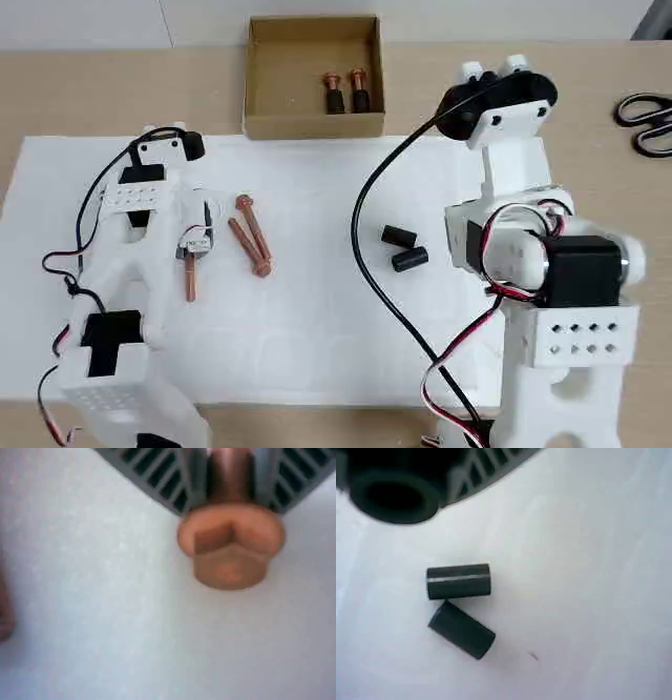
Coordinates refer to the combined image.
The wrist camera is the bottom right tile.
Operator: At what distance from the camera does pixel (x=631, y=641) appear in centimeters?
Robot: Close to 30.4 cm.
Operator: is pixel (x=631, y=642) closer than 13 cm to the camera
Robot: No
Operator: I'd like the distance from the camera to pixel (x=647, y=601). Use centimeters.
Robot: It's roughly 31.4 cm from the lens.
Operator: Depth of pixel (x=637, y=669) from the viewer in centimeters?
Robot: 29.9 cm.
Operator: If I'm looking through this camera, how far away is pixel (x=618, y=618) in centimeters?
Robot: The depth is 30.8 cm.
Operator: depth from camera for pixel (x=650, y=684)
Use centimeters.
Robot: 29.6 cm, roughly.
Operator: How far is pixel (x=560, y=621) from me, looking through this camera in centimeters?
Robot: That's 30.2 cm.
